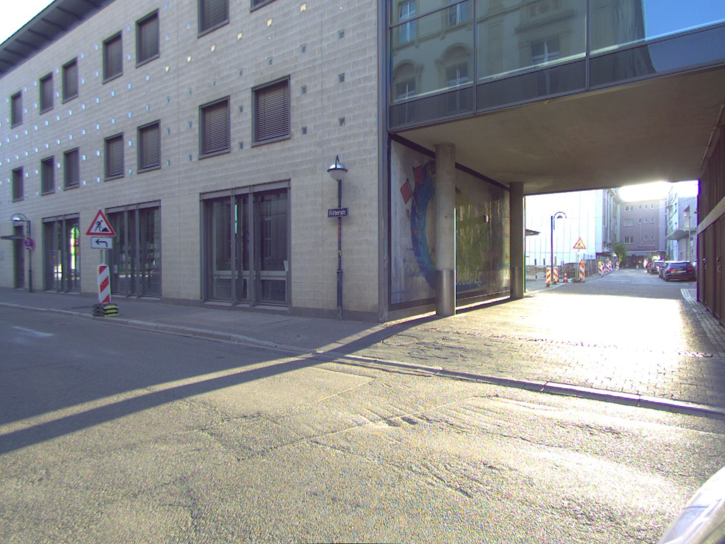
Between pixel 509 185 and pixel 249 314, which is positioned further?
pixel 509 185

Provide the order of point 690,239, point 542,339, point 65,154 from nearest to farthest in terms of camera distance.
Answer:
point 542,339, point 65,154, point 690,239

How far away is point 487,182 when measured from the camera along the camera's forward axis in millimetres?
15830

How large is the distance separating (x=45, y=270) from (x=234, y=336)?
16.8 m

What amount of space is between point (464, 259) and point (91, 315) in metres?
11.0

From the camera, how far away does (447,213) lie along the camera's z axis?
446 inches

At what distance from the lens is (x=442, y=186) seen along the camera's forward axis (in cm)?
1137

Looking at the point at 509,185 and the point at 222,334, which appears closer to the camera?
the point at 222,334

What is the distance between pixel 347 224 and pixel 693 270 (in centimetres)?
3167

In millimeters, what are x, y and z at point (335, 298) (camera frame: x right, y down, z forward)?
(-646, 621, 10842)

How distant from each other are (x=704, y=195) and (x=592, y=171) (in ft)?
14.4

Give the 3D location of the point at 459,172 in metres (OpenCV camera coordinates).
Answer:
(2.96, -2.89, 13.70)

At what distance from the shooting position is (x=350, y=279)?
1059cm

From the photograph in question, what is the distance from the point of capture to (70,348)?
7.74 m

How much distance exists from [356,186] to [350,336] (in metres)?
3.51

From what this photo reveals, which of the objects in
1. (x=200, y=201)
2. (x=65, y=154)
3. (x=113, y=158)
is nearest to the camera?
(x=200, y=201)

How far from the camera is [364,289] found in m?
10.4

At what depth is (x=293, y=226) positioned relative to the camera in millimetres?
11521

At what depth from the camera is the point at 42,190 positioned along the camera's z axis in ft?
67.1

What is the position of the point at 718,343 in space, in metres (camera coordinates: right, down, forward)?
(5.75, 1.11, 7.42)

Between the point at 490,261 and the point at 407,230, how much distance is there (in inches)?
238

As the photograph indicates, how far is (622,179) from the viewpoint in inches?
677

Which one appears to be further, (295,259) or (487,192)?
(487,192)
